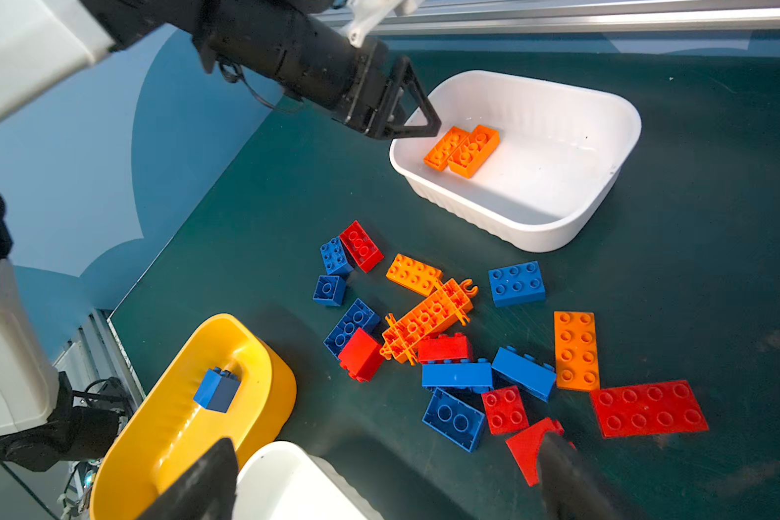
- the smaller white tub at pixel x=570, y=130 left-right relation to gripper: right
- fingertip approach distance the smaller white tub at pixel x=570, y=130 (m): 0.342
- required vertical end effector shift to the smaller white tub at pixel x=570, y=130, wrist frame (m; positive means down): -0.040
